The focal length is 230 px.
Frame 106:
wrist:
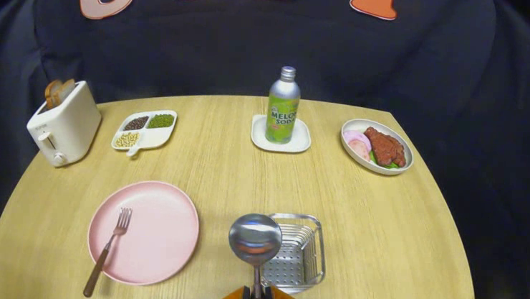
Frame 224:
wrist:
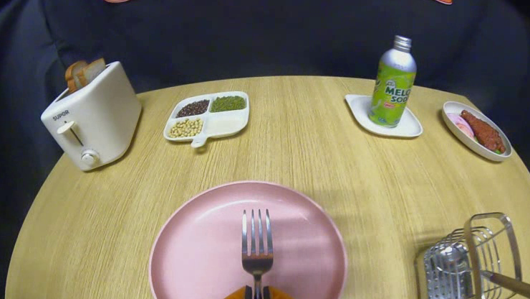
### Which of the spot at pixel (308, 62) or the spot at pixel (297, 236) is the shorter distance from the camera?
The spot at pixel (297, 236)

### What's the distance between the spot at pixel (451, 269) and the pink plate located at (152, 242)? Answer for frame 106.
About 22.0 inches

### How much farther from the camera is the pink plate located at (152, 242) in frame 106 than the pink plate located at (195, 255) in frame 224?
3.8 inches

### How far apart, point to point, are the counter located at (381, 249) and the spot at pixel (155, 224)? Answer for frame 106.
About 15.4 inches

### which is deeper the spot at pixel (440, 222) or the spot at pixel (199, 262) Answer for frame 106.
The spot at pixel (440, 222)

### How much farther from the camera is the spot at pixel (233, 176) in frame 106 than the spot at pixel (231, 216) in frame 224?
7.4 inches

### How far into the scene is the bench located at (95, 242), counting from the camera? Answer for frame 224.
About 9.4 inches

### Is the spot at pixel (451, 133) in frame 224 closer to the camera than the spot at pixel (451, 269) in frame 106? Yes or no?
No

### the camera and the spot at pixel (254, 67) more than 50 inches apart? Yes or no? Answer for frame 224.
No

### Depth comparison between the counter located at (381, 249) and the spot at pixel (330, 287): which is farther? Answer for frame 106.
The counter located at (381, 249)

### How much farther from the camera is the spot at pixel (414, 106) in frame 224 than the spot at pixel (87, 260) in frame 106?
7.4 inches

